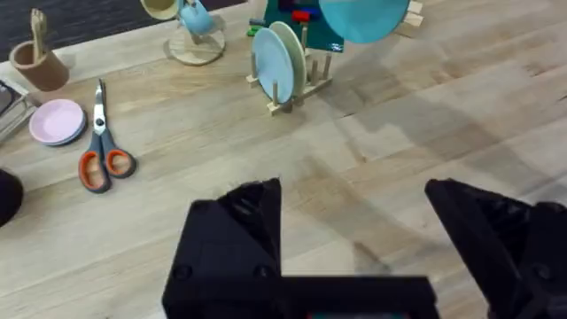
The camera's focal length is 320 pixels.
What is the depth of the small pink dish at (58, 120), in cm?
48.0
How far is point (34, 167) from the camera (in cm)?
49.0
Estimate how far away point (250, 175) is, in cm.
49.3
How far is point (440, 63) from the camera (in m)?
0.597
